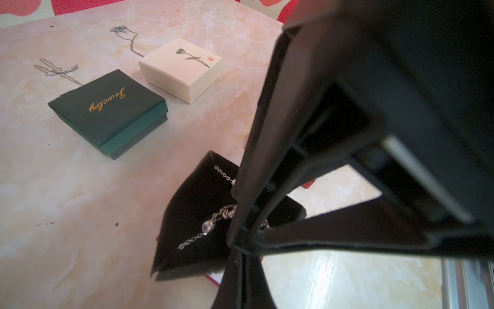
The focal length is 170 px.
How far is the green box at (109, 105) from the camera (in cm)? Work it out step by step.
True size ~ 8.9 cm
Edges: (91, 81), (137, 142)
Size in pixels = sqrt((137 - 91)**2 + (142 - 81)**2) = 76 px
Distance from the camera = focal length * true size / size in pixels = 170 * 8.9 / 76 = 19.9 cm
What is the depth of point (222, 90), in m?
0.291
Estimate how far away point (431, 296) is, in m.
0.172
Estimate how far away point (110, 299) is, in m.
0.137
